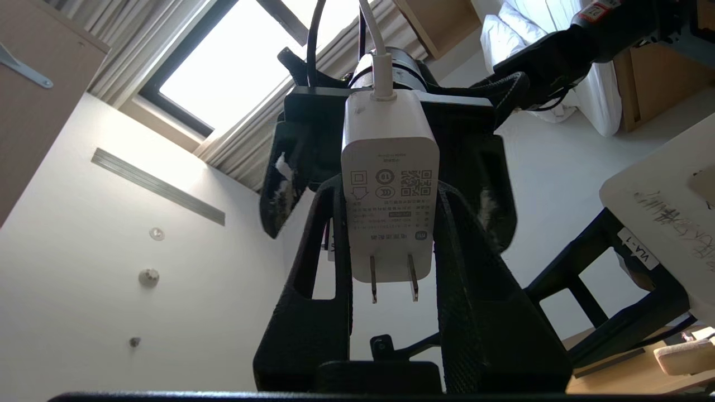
Pick the nearer of pixel [598, 341] and pixel [94, 286]. Pixel [598, 341].
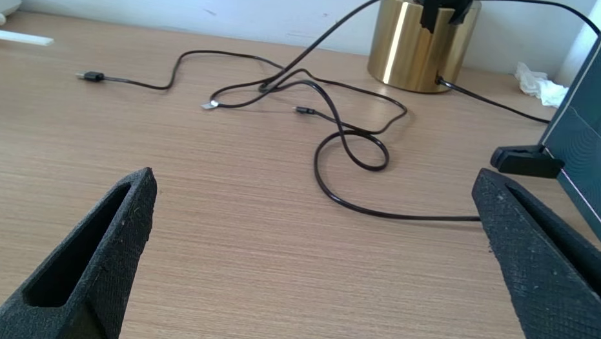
Pick the nearer of pixel [220, 76] and pixel [466, 207]. Pixel [466, 207].
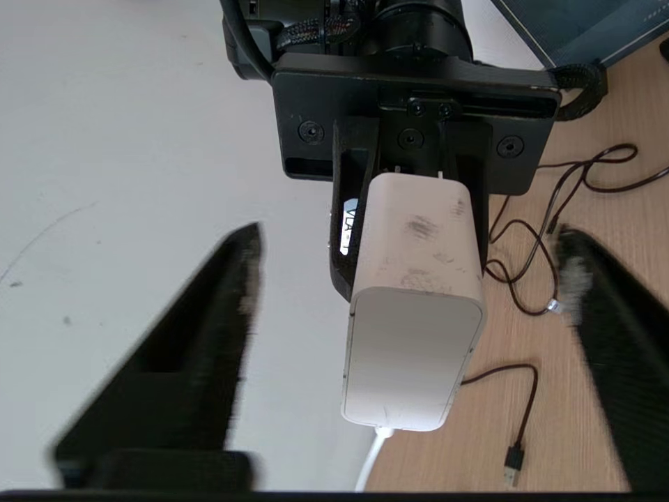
Pick the nearer of pixel [315, 193] and pixel [440, 86]. Pixel [440, 86].
